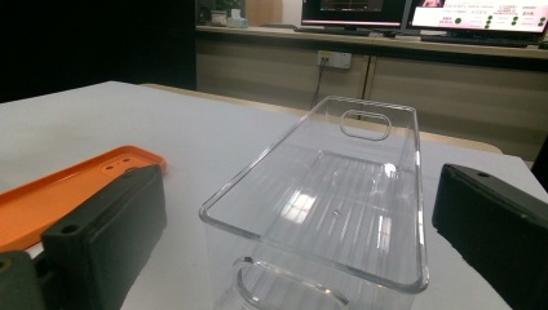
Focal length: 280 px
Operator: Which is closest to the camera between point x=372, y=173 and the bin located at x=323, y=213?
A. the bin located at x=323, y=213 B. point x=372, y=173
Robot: A. the bin located at x=323, y=213
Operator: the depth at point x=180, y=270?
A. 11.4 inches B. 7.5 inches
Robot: B. 7.5 inches
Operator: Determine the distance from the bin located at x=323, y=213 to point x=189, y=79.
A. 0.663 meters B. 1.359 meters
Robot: B. 1.359 meters
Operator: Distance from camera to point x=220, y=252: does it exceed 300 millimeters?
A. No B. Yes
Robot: A. No
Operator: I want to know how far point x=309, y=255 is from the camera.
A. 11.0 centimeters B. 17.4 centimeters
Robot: A. 11.0 centimeters
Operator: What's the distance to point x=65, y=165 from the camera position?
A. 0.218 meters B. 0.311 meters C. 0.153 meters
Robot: B. 0.311 meters
